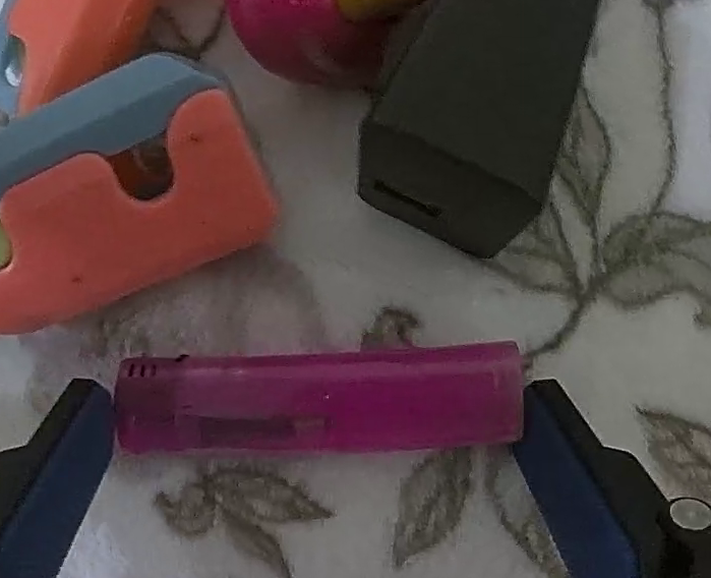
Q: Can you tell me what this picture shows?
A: A see-through pinkish-purple item sits between two gripper fingers, with a black object, orange and blue-grey pieces and part of something pink nearby.
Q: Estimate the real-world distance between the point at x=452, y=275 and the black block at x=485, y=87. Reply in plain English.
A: Estimated: 1.8 inches.
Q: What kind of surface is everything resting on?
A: The things are on a pale surface with a leafy, plant-like pattern.
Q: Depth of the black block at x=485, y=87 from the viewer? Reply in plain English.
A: About 3.6 inches from the camera.
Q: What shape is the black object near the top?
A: A rectangular block
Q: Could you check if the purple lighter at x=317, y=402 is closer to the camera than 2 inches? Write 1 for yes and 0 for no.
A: 0
